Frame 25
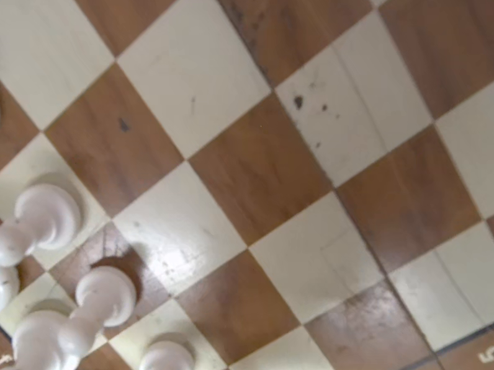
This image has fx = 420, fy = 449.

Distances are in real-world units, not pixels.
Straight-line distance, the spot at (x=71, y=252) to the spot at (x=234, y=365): 54 mm.
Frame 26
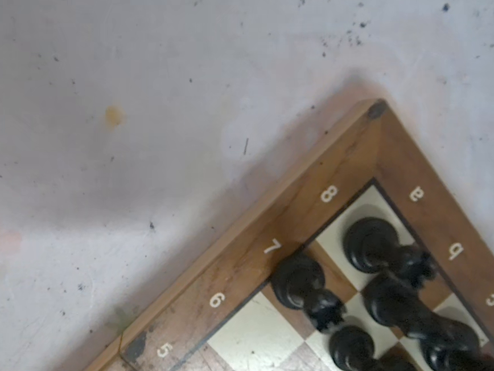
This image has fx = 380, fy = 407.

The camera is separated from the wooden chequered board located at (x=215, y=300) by 130 mm.
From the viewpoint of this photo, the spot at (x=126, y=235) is 136 mm away.
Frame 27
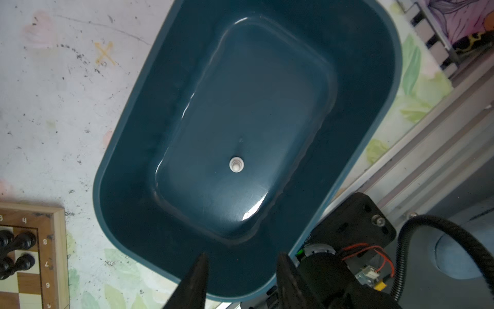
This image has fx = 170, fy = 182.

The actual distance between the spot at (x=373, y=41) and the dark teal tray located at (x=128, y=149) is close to 213 mm.
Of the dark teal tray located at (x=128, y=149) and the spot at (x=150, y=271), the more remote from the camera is the spot at (x=150, y=271).
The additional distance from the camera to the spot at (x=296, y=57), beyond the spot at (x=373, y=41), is 47 mm.
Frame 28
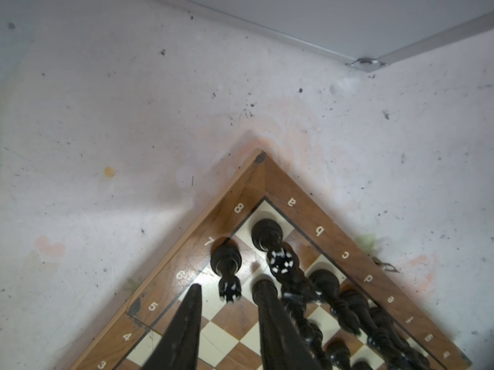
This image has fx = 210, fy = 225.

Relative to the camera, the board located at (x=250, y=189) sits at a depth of 116 mm.
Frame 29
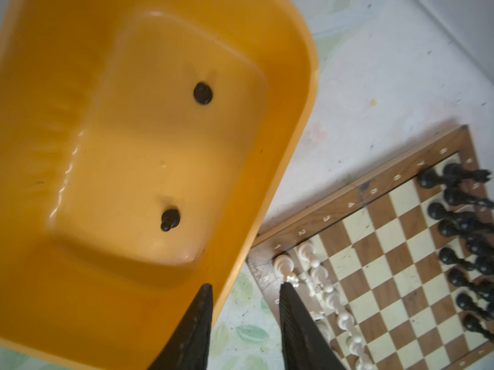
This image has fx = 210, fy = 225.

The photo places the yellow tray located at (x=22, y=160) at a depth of 141 mm.
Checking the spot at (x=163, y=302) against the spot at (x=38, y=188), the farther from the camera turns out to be the spot at (x=163, y=302).
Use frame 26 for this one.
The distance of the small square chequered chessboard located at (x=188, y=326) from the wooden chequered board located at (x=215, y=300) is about 13 mm.
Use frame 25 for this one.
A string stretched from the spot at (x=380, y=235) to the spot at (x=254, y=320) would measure 39 mm.
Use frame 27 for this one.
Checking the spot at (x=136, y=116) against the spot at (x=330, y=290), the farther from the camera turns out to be the spot at (x=136, y=116).
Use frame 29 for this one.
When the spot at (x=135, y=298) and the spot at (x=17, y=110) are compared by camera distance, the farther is the spot at (x=135, y=298).
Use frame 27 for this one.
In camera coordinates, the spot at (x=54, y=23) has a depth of 174 mm.
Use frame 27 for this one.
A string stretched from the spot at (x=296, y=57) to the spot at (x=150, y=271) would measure 288 mm.
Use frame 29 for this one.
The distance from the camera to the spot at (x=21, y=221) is 157 mm.
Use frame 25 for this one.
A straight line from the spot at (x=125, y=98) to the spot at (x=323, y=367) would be 84 mm long.
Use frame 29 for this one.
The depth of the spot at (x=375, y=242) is 200 mm.
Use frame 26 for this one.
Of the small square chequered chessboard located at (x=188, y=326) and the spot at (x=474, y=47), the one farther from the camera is the spot at (x=474, y=47).
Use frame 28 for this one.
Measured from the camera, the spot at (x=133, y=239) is 127 mm away.
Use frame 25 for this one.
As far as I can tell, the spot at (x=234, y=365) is 114 mm from the camera.
